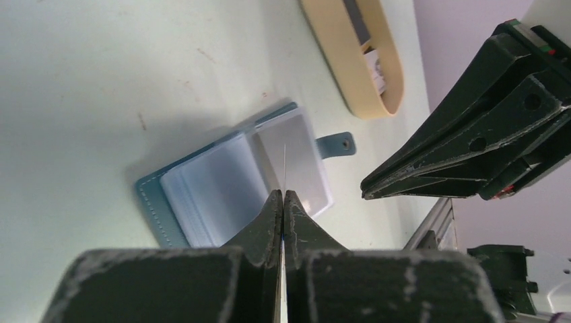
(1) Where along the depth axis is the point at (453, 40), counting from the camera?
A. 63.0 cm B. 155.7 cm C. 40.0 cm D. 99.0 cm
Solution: A. 63.0 cm
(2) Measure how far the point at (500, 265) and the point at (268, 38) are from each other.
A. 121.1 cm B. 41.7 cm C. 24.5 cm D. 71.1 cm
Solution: B. 41.7 cm
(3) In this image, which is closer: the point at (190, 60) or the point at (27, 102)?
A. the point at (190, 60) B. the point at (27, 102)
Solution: B. the point at (27, 102)
